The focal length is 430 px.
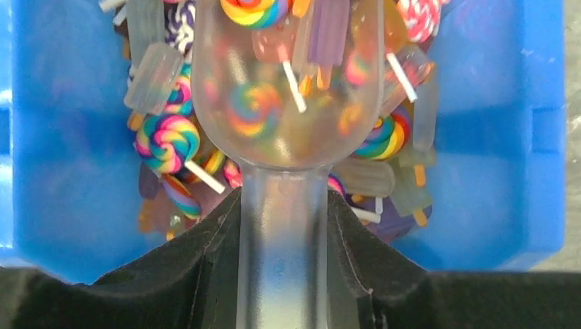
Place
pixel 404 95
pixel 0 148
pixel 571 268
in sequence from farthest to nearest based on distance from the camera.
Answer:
pixel 571 268 → pixel 404 95 → pixel 0 148

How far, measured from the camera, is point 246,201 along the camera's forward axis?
0.124 metres

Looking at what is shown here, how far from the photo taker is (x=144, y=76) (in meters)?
0.168

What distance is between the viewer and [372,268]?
0.081 meters

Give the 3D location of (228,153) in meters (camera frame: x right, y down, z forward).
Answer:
(-0.017, -0.003, 0.122)

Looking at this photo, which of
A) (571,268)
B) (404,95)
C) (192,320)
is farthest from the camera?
(571,268)

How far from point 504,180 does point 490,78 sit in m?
0.031

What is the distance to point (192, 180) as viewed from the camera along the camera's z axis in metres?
0.185

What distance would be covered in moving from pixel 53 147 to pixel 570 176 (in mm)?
236

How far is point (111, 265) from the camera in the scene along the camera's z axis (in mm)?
162

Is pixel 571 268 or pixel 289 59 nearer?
pixel 289 59

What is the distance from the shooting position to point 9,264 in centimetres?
12.0

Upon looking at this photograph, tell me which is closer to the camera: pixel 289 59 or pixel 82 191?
pixel 289 59

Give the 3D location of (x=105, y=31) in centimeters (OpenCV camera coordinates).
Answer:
(-6.7, -4.8, 15.6)

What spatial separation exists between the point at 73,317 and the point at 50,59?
0.346 ft

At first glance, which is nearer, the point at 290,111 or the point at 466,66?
the point at 290,111

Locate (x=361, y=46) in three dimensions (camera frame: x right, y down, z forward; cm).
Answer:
(2.1, -3.5, 12.5)

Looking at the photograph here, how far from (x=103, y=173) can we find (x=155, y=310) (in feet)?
0.374

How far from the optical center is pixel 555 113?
10.9 cm

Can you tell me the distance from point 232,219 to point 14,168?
5.7cm

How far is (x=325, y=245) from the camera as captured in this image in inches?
4.79

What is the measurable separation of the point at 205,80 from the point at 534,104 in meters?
0.089

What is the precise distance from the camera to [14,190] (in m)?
0.111
